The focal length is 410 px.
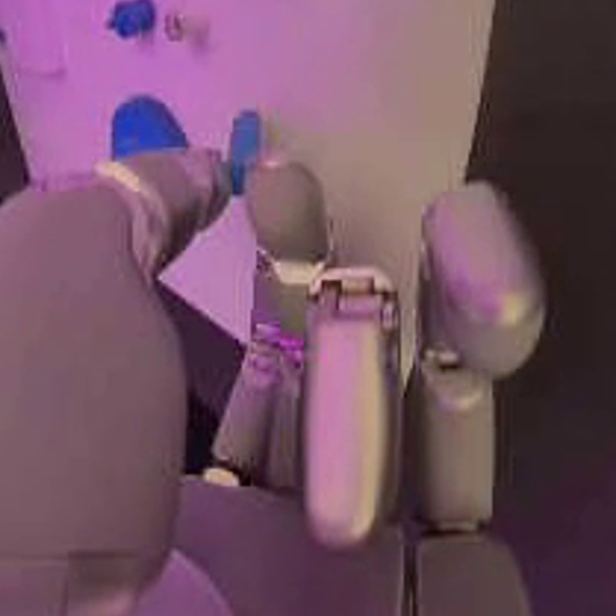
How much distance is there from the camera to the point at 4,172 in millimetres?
408

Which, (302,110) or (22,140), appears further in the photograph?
(22,140)

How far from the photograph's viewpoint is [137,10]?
13.8 cm

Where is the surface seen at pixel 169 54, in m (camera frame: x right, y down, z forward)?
(-0.059, -0.091, 0.155)

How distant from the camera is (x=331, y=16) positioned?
11.2 cm

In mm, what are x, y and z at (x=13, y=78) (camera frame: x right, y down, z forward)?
(-252, -162, 255)

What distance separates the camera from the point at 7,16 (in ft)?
0.642

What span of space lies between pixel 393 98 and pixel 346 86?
0.016 m

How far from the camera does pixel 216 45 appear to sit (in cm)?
14.0

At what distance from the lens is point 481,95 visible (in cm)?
10.5

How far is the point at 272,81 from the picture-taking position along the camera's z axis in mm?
136

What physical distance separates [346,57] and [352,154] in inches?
1.08

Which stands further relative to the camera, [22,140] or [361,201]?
[22,140]

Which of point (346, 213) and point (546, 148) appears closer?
point (546, 148)

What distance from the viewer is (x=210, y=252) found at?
212mm

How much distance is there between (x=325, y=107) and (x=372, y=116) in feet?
0.058

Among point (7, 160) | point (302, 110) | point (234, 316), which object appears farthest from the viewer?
point (7, 160)

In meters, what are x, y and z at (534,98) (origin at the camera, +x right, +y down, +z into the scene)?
(0.066, -0.043, 0.098)

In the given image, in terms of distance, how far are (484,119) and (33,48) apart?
0.269m

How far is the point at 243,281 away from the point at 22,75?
0.804ft

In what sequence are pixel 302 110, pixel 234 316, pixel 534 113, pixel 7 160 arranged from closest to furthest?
pixel 534 113 < pixel 302 110 < pixel 234 316 < pixel 7 160

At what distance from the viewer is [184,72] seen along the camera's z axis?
157mm
